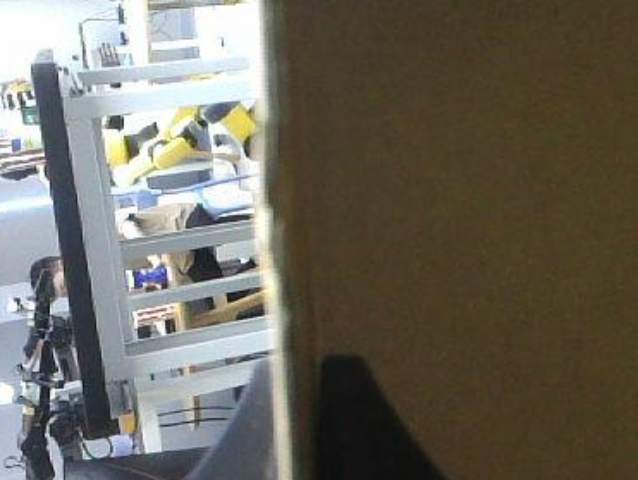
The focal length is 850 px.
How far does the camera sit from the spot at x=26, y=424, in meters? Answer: 2.801
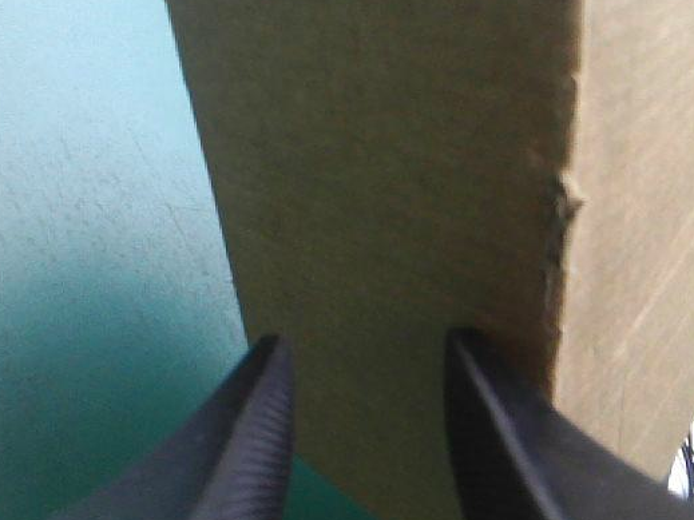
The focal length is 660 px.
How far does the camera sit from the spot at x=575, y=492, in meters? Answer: 0.071
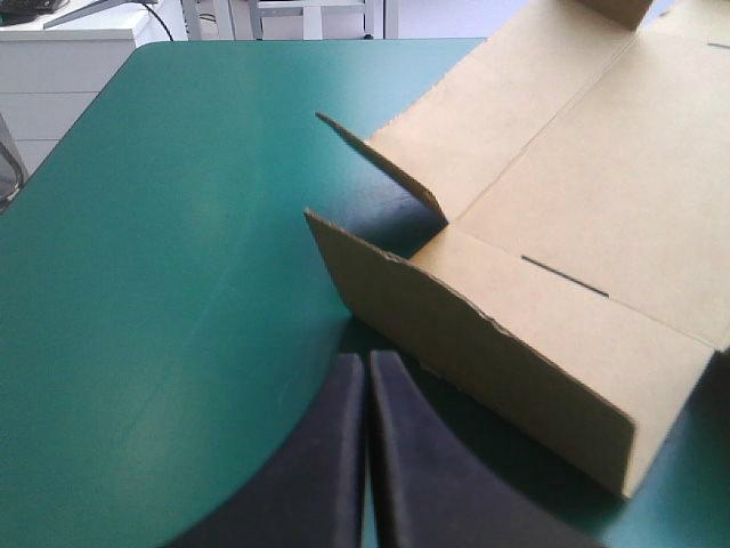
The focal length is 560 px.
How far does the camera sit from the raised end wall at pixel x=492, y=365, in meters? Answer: 0.269
